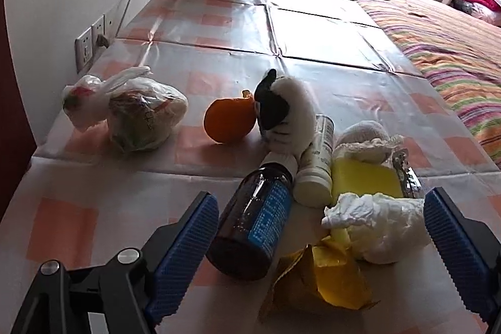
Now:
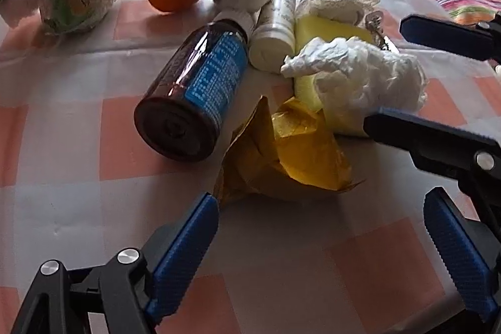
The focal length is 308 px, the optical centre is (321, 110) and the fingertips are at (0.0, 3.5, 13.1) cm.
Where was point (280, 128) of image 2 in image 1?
[318, 260]
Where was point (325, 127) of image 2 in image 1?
[353, 261]
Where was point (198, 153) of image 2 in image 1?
[252, 276]
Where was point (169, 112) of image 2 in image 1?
[233, 247]
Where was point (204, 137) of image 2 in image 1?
[259, 266]
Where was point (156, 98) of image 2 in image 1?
[224, 237]
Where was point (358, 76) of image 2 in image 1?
[380, 228]
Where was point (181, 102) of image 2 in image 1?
[244, 242]
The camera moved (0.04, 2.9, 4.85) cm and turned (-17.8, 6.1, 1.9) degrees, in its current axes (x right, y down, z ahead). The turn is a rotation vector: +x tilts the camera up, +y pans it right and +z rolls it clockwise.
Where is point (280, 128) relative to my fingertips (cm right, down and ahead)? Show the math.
Match in image 1: (318, 260)
Lens distortion: too large to triangulate
Depth by eye ~ 14.5 cm
Right of the camera = (x - centre x) * depth / focal length = (280 - 321) * 14.5 / 308 = -1.9 cm
Down from the camera = (y - centre y) * depth / focal length = (128 - 110) * 14.5 / 308 = 0.8 cm
From the fingertips = (right, down, depth) - fingertips = (-1.9, 0.8, 14.5) - (0.0, 3.5, 13.1) = (-1.9, -2.7, 1.4) cm
Would the fingertips close on that exact spot? no
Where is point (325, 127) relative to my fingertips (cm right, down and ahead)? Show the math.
Match in image 1: (353, 261)
Lens distortion: too large to triangulate
Depth by eye ~ 15.3 cm
Right of the camera = (x - centre x) * depth / focal length = (325 - 321) * 15.3 / 308 = 0.2 cm
Down from the camera = (y - centre y) * depth / focal length = (127 - 110) * 15.3 / 308 = 0.8 cm
From the fingertips = (right, down, depth) - fingertips = (0.2, 0.8, 15.3) - (0.0, 3.5, 13.1) = (0.2, -2.7, 2.2) cm
Would the fingertips close on that exact spot? no
